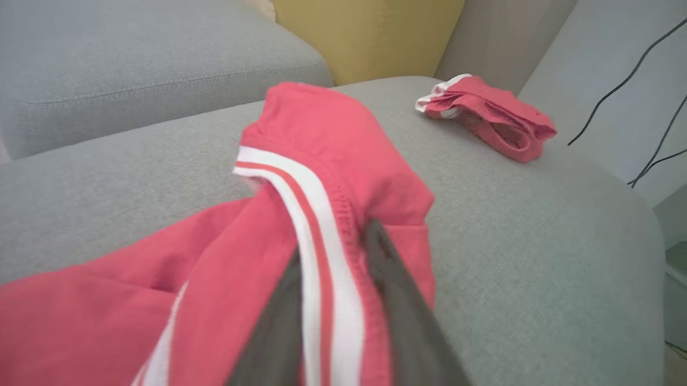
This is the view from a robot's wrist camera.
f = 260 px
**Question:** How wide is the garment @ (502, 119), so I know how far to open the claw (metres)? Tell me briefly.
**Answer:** It measures about 0.063 m.

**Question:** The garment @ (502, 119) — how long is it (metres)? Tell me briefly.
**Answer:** Around 0.146 m, longest side.

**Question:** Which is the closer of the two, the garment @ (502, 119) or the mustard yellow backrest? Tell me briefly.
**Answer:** The garment, it seems.

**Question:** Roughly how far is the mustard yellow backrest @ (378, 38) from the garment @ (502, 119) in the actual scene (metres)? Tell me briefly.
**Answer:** Estimated: 0.372 m.

